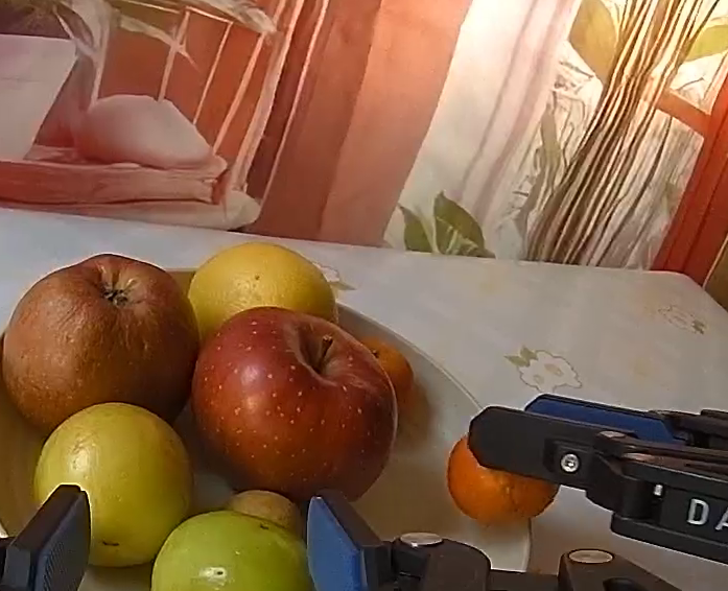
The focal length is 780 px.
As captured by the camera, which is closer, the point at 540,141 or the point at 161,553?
the point at 161,553

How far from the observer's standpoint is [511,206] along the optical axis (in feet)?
2.083

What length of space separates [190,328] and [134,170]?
0.878ft

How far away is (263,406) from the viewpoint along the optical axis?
0.224 metres

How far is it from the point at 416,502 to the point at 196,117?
30.3 cm

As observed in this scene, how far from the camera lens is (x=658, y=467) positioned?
0.572 feet

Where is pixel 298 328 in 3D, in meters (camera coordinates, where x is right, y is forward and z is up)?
(-0.021, 0.246, -0.010)

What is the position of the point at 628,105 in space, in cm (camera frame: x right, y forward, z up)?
(22.3, 60.9, 15.4)

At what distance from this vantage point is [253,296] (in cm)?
27.9

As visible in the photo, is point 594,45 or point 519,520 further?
point 594,45

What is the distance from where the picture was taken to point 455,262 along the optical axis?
49.6cm

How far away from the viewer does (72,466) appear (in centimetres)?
19.1

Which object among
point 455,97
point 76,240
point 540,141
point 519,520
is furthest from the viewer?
point 540,141

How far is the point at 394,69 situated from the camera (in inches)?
20.62

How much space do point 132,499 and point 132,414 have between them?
25 millimetres

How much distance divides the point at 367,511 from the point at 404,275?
19.9 cm

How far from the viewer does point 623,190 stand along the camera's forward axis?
0.654 m
